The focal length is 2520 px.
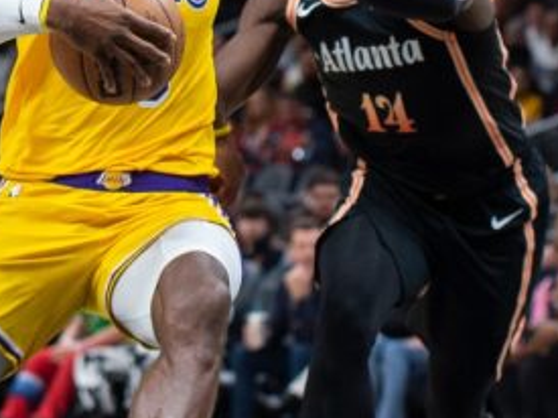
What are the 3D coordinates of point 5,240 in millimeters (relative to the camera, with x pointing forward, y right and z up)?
(5795, -631, -73)

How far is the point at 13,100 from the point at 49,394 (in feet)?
30.7

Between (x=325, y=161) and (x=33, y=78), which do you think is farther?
(x=325, y=161)

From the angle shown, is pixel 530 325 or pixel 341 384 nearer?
pixel 341 384

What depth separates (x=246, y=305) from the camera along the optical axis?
14.3 m

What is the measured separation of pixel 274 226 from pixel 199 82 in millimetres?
9291

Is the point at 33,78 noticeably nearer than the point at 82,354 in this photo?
Yes

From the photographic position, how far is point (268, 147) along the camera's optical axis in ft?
55.4

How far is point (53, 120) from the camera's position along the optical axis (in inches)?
232

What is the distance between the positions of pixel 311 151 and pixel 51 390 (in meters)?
2.45

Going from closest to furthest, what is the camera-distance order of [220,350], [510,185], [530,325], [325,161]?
[220,350] → [510,185] → [530,325] → [325,161]

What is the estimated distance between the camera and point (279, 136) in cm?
1691

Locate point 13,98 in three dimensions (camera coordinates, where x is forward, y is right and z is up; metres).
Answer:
(6.00, -0.63, 0.26)

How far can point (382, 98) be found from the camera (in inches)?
253

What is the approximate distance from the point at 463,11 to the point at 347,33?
35 cm

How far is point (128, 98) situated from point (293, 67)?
12.5 m

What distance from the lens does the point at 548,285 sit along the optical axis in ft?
43.7

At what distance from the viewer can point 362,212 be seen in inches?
256

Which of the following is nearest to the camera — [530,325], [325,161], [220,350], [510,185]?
[220,350]

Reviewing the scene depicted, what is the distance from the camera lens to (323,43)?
648cm

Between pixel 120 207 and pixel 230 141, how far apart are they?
32.1 inches

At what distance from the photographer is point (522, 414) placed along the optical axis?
518 inches

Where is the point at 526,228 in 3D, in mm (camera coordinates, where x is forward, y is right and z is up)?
(6585, 640, -50)
